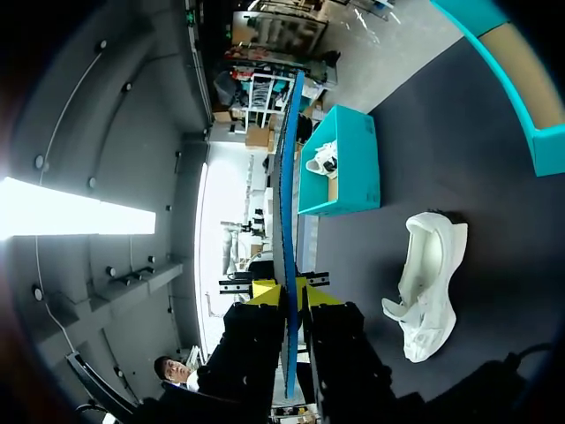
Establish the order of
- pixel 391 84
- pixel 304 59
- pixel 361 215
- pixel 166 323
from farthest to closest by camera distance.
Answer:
pixel 166 323 → pixel 304 59 → pixel 391 84 → pixel 361 215

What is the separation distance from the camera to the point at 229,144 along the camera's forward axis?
464.8 centimetres

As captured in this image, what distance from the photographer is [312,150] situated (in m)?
0.788

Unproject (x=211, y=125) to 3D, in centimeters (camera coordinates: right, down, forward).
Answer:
(-237.2, -261.3, 445.2)

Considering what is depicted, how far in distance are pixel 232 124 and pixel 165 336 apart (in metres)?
6.124

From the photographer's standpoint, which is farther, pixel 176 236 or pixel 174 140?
pixel 176 236

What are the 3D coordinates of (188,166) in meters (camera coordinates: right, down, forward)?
(-2.898, -1.394, 4.343)

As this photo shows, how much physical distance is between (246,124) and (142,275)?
4167mm

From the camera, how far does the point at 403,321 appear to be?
0.189 m

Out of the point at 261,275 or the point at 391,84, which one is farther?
the point at 391,84

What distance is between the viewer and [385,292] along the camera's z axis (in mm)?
416

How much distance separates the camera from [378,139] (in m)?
0.482

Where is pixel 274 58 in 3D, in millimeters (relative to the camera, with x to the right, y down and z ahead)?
(-323, -2606, 2207)

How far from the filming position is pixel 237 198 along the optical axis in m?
4.644

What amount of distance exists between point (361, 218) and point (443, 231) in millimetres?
355

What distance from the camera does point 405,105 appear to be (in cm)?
35.3

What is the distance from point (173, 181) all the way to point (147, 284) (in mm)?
2850

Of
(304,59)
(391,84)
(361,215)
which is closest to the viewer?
(361,215)

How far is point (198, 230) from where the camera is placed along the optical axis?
4368 millimetres

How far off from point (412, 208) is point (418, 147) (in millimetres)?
145

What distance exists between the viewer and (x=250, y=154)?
180.12 inches

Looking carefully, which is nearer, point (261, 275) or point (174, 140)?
point (261, 275)

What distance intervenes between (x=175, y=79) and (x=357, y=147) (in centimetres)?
378.7
